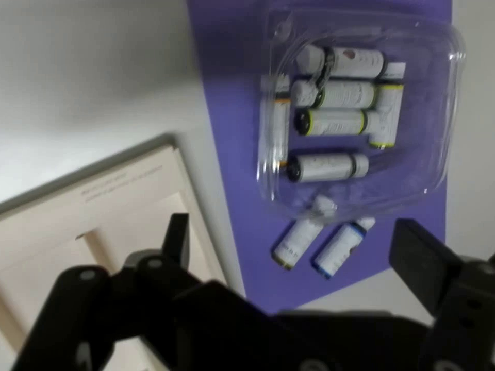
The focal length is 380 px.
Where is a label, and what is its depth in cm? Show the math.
Pixel: (358, 63)
Edges: (356, 78), (357, 49)
Span in the image = √((357 − 356)² + (78 − 49)²) = 29 px
Real span ≈ 2.4 cm
Depth = focal length × real span / span in the image = 380 × 2.4 / 29 = 31.4 cm
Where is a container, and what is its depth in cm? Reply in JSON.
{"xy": [417, 41], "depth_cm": 36.9}
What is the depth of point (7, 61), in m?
0.267
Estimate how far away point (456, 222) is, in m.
0.466
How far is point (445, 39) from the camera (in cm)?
38.0
